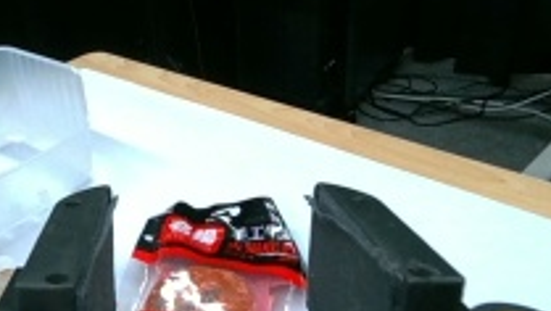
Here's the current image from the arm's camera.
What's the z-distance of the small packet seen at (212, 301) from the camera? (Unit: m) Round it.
0.32 m
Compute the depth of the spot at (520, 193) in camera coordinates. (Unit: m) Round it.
0.47 m
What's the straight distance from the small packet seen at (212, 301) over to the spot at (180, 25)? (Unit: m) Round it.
1.45 m
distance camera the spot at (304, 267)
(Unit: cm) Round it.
38 cm
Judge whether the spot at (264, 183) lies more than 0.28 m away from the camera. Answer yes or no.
yes
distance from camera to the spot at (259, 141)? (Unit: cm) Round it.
52 cm
